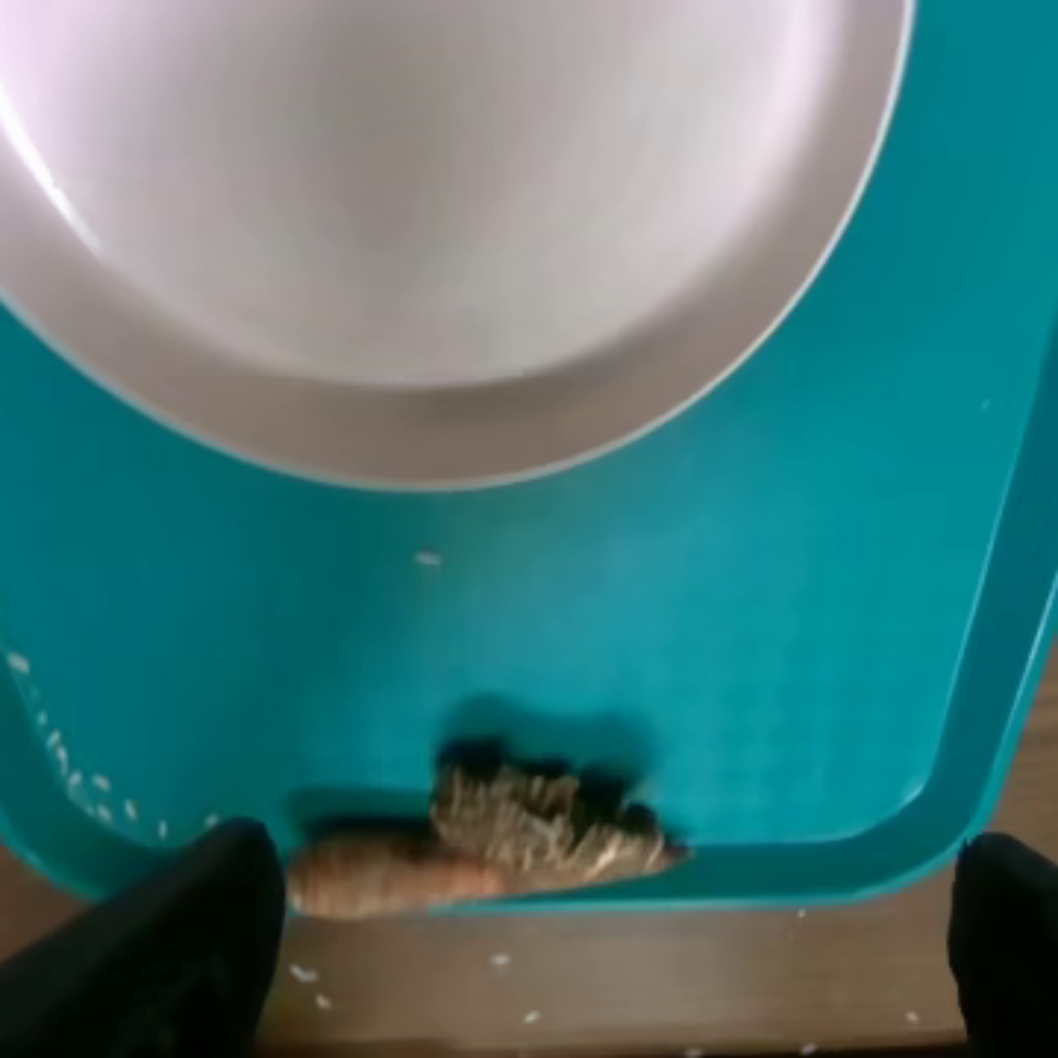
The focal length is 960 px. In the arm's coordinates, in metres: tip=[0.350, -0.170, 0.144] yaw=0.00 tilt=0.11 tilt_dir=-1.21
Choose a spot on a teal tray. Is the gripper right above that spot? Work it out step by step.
Teal tray: at (739, 615)
Where the gripper would land: (592, 352)
Offset right in the picture ≈ 0.040 m
Offset up in the picture ≈ -0.081 m
Picture right, in the arm's axes = (cos(yaw), sin(yaw)) = (cos(0.00), sin(0.00)) = (1.000, 0.000)
Picture up, in the arm's axes = (-sin(yaw), cos(yaw)) = (0.000, 1.000)
Move = offset right × picture right + offset up × picture up = 0.040 × (1.000, 0.000) + (-0.081) × (0.000, 1.000) = (0.040, -0.081) m
New position = tip + move = (0.350, -0.170) + (0.040, -0.081) = (0.390, -0.251) m
Length of the move = √(0.040² + (-0.081)²) = 0.090 m
Lined up (within 0.02 m)? 0.090 ≥ 0.02, so no
